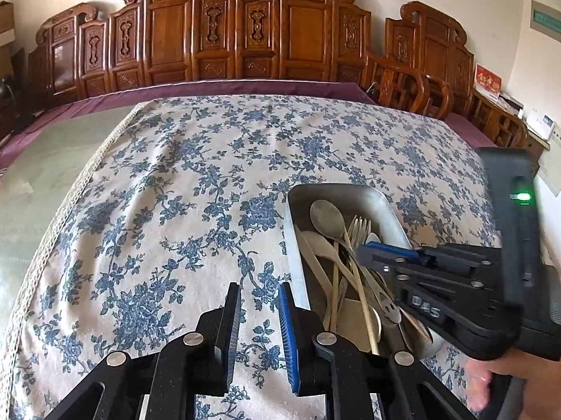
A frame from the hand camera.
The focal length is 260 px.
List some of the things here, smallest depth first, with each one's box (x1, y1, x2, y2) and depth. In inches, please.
metal spoon: [310, 200, 379, 355], 11.2 in
metal spoon: [310, 200, 401, 324], 11.2 in
metal tray: [284, 183, 444, 358], 11.7 in
wooden armchair: [424, 74, 454, 121], 30.7 in
wooden armchair: [361, 55, 430, 114], 33.9 in

